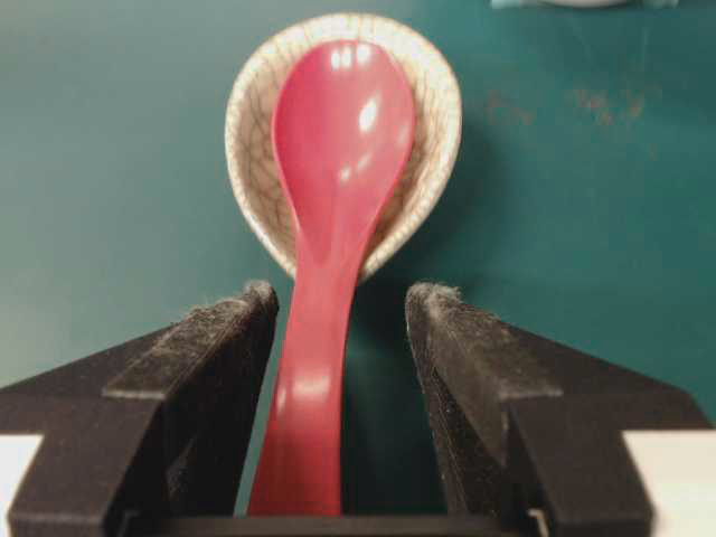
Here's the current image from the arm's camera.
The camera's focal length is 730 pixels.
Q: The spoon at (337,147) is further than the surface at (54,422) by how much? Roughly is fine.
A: around 5 in
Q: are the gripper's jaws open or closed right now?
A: open
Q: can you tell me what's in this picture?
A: a pinkish red spoon rests on a cream dish with a crackled pattern on a teal surface, with dark gripper fingers on either side of its handle.
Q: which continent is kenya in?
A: kenya is in africa.
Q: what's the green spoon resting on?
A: the spoon is pinkish red, and it's on a cream crackled dish
